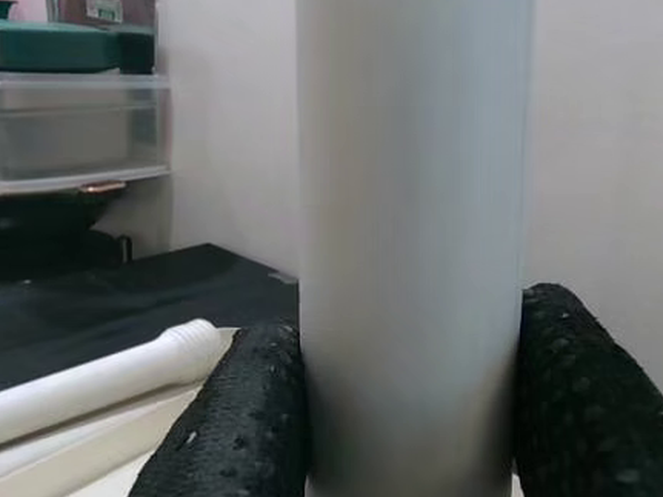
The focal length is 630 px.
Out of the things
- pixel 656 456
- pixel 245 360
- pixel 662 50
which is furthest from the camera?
pixel 662 50

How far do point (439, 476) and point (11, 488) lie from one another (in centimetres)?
39.3

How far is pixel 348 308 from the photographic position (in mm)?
76

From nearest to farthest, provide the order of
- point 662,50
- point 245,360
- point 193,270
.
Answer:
1. point 245,360
2. point 662,50
3. point 193,270

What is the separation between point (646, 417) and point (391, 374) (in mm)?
29

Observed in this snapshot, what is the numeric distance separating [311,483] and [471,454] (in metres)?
0.024

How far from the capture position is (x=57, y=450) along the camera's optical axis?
1.407 feet

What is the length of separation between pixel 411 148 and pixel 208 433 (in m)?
0.038

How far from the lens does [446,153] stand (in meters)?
0.071

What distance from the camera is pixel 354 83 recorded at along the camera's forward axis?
73mm

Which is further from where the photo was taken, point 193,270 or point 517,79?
point 193,270

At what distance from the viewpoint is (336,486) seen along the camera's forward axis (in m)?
0.085

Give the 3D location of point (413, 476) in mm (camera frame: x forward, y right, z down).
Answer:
(79, 11, 30)

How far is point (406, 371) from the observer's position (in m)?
0.075

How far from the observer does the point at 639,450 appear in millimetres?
59

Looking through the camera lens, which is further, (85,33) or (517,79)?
(85,33)

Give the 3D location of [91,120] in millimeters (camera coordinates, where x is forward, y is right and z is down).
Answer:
(907, -338, -179)

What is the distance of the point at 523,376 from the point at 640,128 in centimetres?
58.2

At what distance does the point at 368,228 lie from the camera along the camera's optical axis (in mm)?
74

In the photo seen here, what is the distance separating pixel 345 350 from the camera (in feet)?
0.255

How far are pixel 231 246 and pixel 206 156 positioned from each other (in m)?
0.140

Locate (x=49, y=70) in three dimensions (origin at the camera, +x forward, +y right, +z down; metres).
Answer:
(0.862, -0.375, -0.237)

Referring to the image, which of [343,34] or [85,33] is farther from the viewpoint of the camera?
[85,33]
